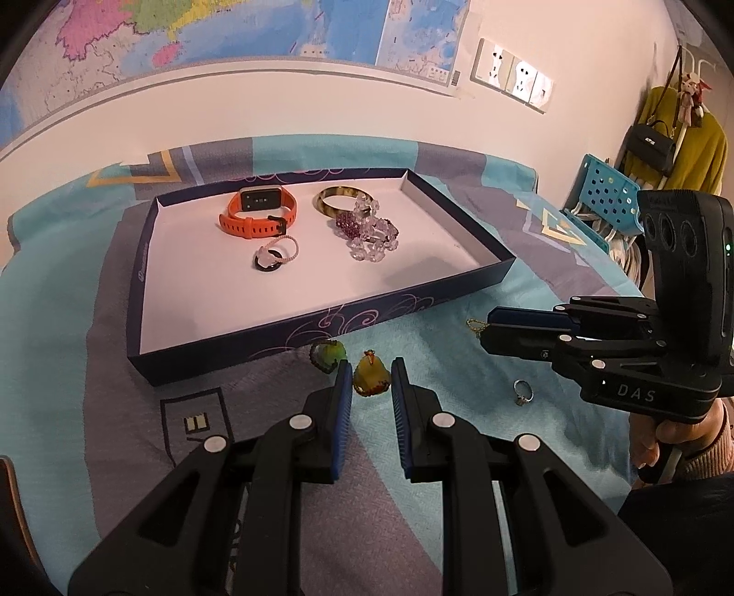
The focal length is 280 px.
Less than 0.077 meters from the camera: is that where the green charm at (328, 355) is? Answer yes or no.
no

Less than 0.2 meters from the camera: is that where the spot at pixel (375, 471) is? Answer yes or no.
yes

Less than 0.2 meters from the camera: is that where the yellow pendant at (370, 379) is? Answer yes or no.
yes

Less than 0.1 meters from the camera: is that where the cloth-covered bench at (459, 367) is? Answer yes or no.
no

Less than 0.13 meters from the camera: is that where the spot at pixel (348, 409) is? Answer yes or no.
yes

Less than 0.3 meters from the camera: is that where the spot at pixel (553, 322) is? Answer yes or no.
yes

What is the distance between the yellow pendant at (370, 379) and the green charm at (328, 355), measured point to point? Use m. Digits only.
0.046

